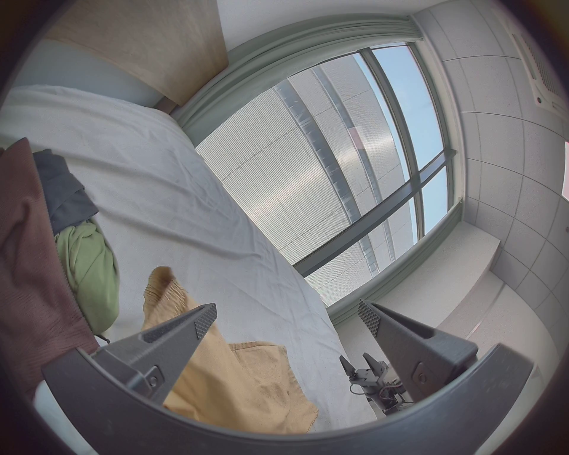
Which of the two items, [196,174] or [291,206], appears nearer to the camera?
[196,174]

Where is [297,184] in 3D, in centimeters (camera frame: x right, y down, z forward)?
(10.7, -32.6, 112.5)

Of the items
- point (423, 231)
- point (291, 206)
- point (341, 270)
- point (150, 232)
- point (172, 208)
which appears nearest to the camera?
point (150, 232)

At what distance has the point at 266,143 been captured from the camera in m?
0.962

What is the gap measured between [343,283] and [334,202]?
924 millimetres

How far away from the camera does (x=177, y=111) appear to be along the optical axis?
646 mm

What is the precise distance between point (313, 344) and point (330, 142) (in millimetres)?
1290

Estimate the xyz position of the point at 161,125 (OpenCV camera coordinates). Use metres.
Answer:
(-0.546, -0.459, 0.491)

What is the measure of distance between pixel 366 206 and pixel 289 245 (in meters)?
0.826

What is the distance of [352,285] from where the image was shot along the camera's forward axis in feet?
5.323

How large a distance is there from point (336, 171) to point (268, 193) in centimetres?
57.2

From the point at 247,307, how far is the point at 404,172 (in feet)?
6.131

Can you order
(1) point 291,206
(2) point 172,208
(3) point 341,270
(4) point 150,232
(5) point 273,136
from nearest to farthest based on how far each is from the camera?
(4) point 150,232 < (2) point 172,208 < (5) point 273,136 < (1) point 291,206 < (3) point 341,270

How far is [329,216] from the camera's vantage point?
4.305ft

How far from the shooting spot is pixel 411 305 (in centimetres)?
142.3

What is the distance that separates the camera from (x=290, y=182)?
3.635 feet

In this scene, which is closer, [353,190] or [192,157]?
[192,157]

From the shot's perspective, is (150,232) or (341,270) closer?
(150,232)

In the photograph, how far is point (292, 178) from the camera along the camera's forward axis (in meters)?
1.098

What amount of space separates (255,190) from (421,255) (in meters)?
2.216

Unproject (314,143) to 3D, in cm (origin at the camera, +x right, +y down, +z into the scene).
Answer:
(22.9, -61.8, 103.5)

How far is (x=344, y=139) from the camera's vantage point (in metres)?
1.067

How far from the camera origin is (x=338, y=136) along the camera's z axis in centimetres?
105.0
